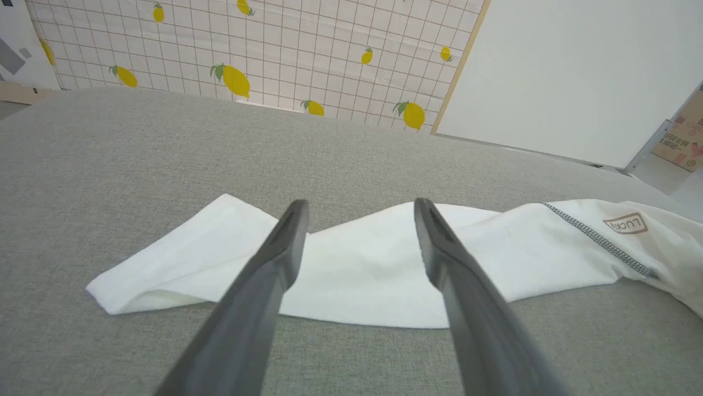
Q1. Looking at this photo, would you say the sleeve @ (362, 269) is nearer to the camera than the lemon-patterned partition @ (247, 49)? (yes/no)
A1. Yes.

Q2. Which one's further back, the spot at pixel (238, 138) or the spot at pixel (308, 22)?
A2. The spot at pixel (308, 22), I'd say.

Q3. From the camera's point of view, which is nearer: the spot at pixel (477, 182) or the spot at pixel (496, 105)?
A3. Going with the spot at pixel (477, 182).

